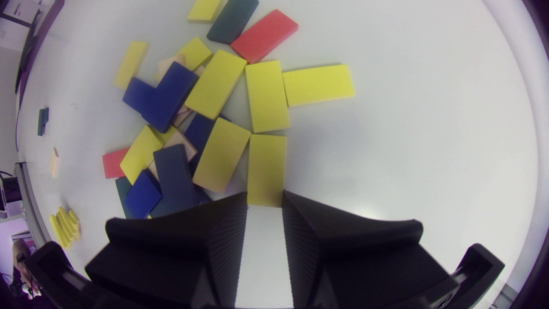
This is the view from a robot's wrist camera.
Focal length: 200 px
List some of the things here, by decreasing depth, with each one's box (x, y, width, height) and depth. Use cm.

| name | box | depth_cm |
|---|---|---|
| red rectangular block | [103, 148, 27, 31] | 12.3 |
| dark blue rectangular block | [115, 177, 21, 42] | 12.2 |
| dark blue rectangular block | [122, 78, 34, 37] | 11.9 |
| dark blue rectangular block | [184, 113, 46, 62] | 11.4 |
| dark blue rectangular block | [207, 0, 52, 45] | 11.2 |
| red rectangular block | [230, 10, 69, 54] | 11.0 |
| dark blue rectangular block | [124, 169, 39, 50] | 10.9 |
| dark blue rectangular block | [142, 62, 56, 71] | 10.6 |
| dark blue rectangular block | [153, 144, 45, 71] | 10.5 |

